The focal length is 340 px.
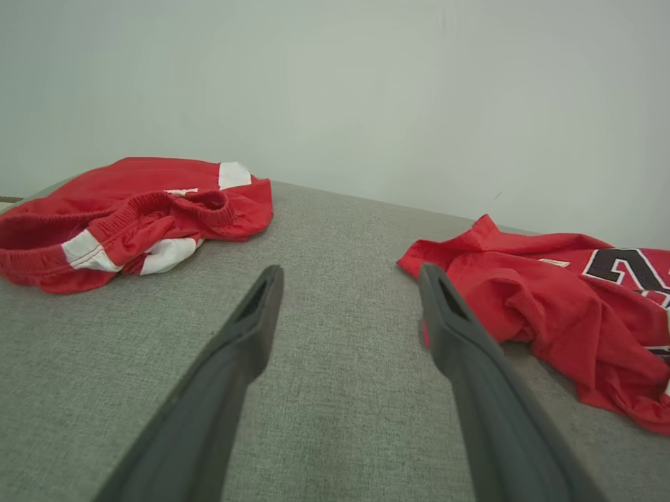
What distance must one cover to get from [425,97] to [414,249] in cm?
34.8

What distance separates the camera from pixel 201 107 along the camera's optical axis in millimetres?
562

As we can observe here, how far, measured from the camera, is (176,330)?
0.213m

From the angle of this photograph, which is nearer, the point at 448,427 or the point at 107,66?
the point at 448,427

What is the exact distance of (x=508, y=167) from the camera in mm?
581

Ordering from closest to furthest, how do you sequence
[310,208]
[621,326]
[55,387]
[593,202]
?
[55,387] → [621,326] → [310,208] → [593,202]

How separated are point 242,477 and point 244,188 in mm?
255

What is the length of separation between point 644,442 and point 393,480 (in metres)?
0.169

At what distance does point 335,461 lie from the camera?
0.168 metres

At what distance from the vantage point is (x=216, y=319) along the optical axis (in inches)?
8.81

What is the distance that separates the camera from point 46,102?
1.868 feet

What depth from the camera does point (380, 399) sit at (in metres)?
0.197

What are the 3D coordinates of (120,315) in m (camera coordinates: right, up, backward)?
(-0.135, -0.041, -0.217)

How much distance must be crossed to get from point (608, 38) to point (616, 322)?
516 millimetres

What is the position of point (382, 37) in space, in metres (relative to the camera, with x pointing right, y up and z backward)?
(0.072, 0.323, -0.499)

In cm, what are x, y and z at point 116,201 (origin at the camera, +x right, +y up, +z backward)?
(-18.0, 4.1, -28.1)

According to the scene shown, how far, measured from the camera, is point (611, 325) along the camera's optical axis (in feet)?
0.683

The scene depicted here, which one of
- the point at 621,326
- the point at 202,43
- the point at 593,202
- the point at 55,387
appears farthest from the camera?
the point at 593,202

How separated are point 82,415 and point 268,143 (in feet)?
1.624

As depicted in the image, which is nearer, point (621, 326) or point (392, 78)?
point (621, 326)

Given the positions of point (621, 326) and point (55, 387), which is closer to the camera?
point (55, 387)

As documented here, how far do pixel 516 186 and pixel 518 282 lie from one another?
46.7 centimetres

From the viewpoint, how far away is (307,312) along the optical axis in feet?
0.789
